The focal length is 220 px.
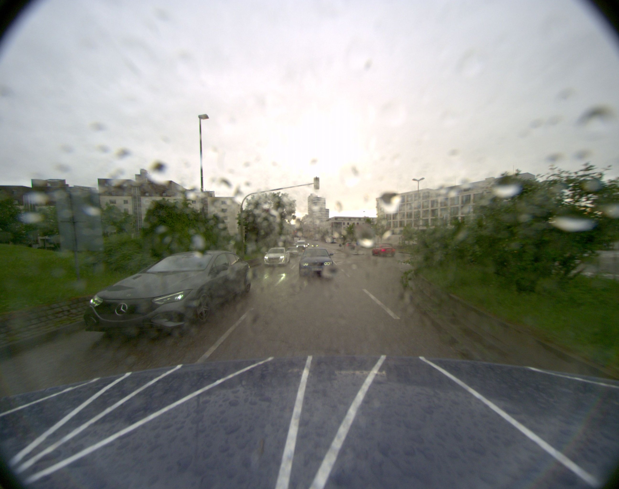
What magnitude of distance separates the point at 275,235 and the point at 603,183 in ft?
138

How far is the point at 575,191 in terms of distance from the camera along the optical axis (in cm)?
326

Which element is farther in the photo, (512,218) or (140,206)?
(140,206)

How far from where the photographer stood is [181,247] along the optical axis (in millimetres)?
10540

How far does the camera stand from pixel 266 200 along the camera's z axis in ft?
103

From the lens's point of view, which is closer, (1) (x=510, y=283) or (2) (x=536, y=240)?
(2) (x=536, y=240)

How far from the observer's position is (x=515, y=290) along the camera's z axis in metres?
3.64

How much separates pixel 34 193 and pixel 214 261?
91385 millimetres

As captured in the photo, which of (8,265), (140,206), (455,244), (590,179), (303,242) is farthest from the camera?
(140,206)

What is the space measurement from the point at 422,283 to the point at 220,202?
7927 cm

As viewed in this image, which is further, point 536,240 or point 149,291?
point 149,291

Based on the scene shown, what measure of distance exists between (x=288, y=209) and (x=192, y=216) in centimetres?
2126

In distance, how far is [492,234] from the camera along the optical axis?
3.87 meters

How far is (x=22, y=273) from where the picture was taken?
729 centimetres

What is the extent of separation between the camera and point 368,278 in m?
10.4

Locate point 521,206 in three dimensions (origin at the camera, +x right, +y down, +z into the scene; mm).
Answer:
(3384, -651, 3491)

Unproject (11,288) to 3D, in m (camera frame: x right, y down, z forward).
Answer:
(-8.37, 1.16, 6.07)

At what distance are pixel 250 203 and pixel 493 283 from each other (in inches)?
1322

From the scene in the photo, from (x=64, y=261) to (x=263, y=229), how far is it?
2553 centimetres

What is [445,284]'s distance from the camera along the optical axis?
4683 millimetres

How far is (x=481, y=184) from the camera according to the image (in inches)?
2778

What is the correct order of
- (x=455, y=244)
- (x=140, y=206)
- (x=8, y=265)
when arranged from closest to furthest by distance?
(x=455, y=244), (x=8, y=265), (x=140, y=206)

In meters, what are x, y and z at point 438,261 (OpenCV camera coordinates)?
(4.36, 0.49, 7.44)
